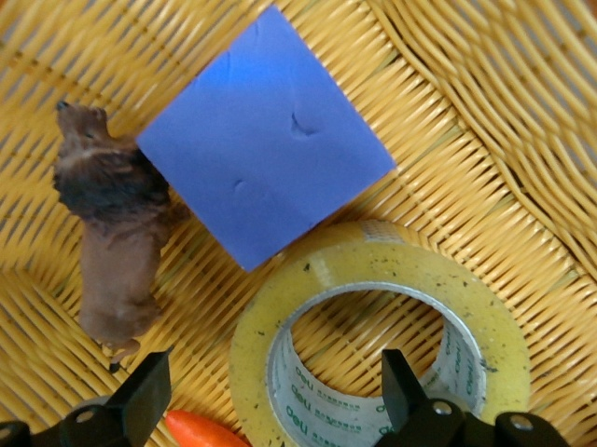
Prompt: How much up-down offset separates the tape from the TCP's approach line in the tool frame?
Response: 1.3 centimeters down.

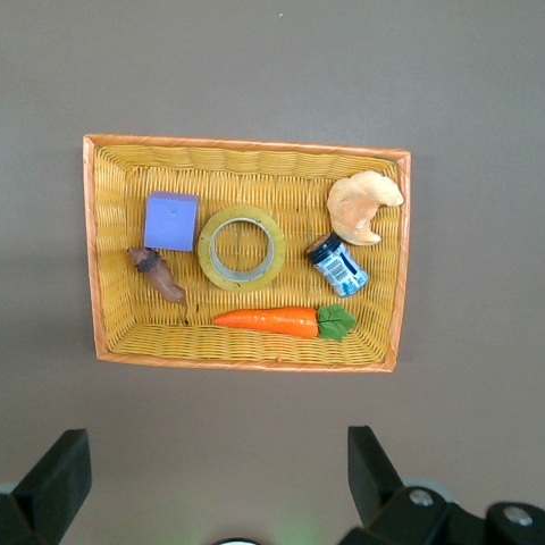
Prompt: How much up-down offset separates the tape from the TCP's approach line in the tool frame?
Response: 0.4 centimeters up.

